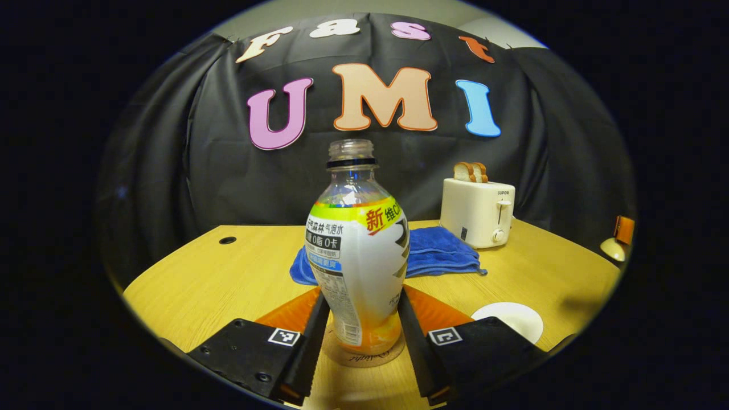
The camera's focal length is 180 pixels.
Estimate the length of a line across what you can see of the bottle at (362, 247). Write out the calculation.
Actual size ≈ 5.5 cm
Endpoints: (306, 247), (409, 247)
Size in the image = 409 - 306 = 103 px
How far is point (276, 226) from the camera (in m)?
0.552
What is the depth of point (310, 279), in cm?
25.1
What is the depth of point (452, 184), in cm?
42.6
